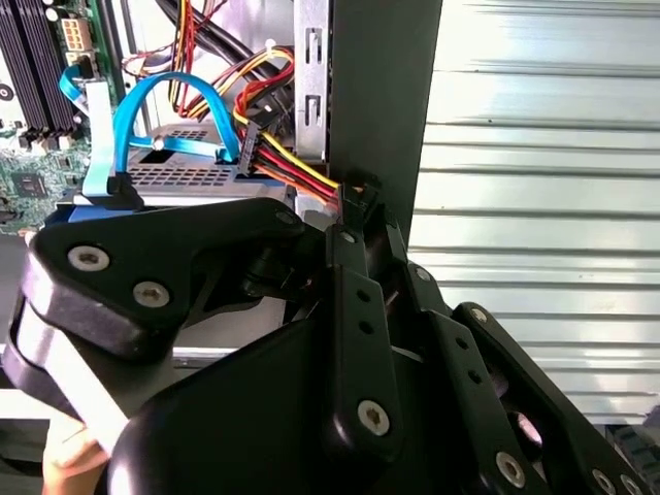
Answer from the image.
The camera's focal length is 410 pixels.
Depth to the surface at (245, 139), please. [centimetres] Return JSON. -> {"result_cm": 15}
Of the surface at (481, 447) and the surface at (444, 318), which has the smaller depth? Return JSON. -> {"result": "surface at (481, 447)"}
How far away from the viewer does the surface at (295, 465) sit, in centimetres? Return JSON. -> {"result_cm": 6}
How far does the surface at (617, 321) lie from the point of view of this shot, in centimetres? Return JSON. -> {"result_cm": 43}
Find the distance between the surface at (617, 321) and the surface at (514, 196). [centimetres] Return JSON. -> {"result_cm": 21}
Under 20 cm from the camera, the surface at (514, 196)? Return JSON. -> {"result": false}
